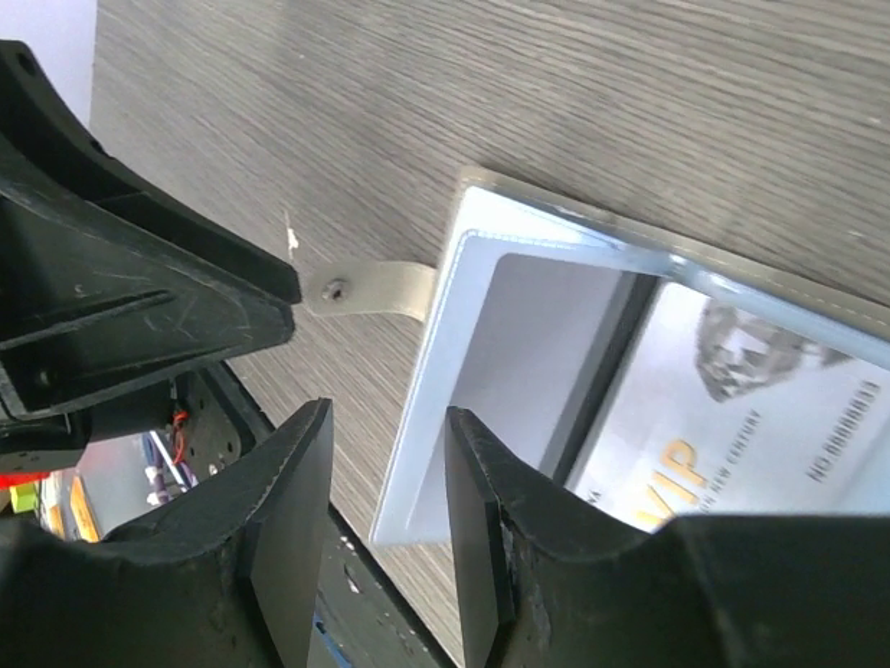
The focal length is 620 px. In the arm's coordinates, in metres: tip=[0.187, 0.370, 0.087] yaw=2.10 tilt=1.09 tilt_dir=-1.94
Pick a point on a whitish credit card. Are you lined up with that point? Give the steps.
Whitish credit card: at (746, 418)
Where the gripper would land if it went straight down: (562, 384)
Error right in the image: about 0.058 m
Error up in the image: about 0.002 m
Image right, in the arm's axes = (cos(yaw), sin(yaw)) = (cos(2.10), sin(2.10)) = (-0.505, 0.863)
Image up, in the arm's axes = (-sin(yaw), cos(yaw)) = (-0.863, -0.505)
Move = error right * image right + error up * image up = 0.058 * (-0.505, 0.863) + 0.002 * (-0.863, -0.505) = (-0.031, 0.049) m
New position = tip + move = (0.187, 0.370) + (-0.031, 0.049) = (0.156, 0.419) m
Length of the move = sqrt((-0.031)^2 + 0.049^2) = 0.058 m
Lined up (within 0.02 m)? 0.058 >= 0.02, so no
